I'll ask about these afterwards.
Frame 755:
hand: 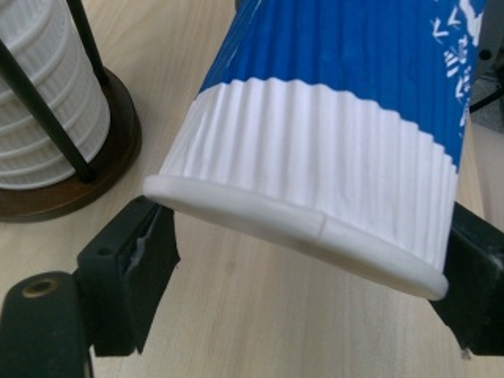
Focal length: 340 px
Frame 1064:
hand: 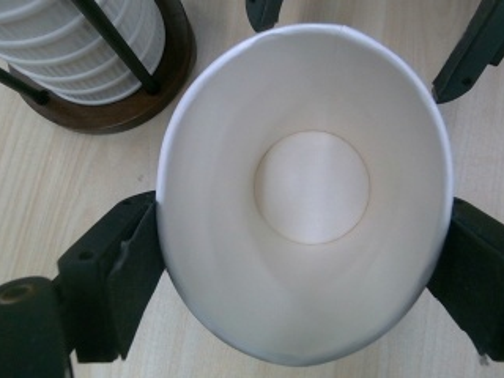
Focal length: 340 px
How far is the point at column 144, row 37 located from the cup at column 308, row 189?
11.6 cm
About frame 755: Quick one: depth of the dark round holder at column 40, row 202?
17.1 cm
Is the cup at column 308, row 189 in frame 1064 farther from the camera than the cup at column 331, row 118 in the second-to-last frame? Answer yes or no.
yes
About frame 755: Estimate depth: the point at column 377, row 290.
18.3 cm
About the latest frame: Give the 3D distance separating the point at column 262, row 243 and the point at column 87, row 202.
12.9 cm
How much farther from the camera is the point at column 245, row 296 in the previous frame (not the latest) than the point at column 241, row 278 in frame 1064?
7.9 cm
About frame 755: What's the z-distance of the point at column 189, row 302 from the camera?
16.9 cm
